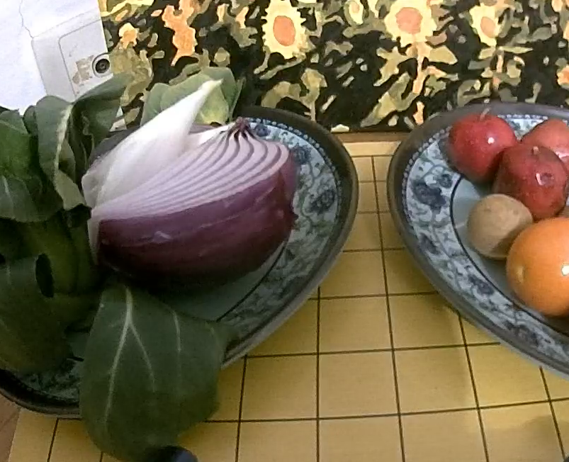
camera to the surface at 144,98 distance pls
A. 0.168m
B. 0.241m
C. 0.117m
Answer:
B. 0.241m
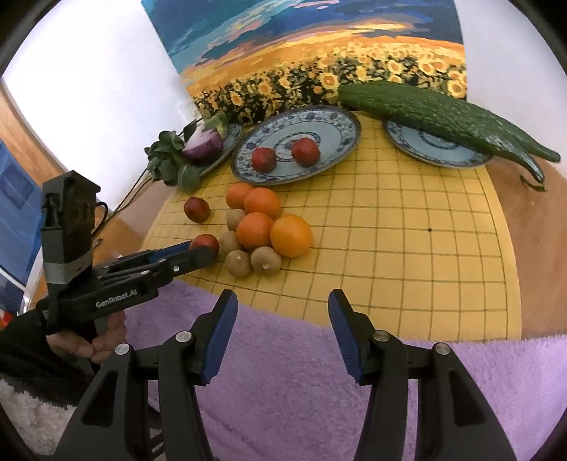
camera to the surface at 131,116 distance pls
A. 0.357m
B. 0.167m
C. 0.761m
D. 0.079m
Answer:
A. 0.357m
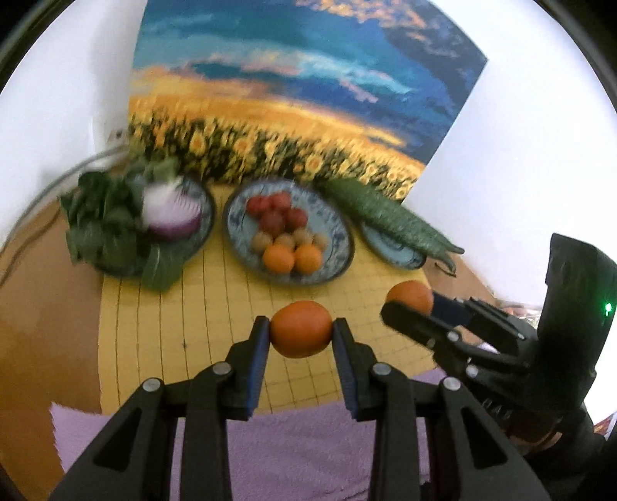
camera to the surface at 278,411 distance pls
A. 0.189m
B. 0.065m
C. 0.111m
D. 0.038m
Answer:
A. 0.189m
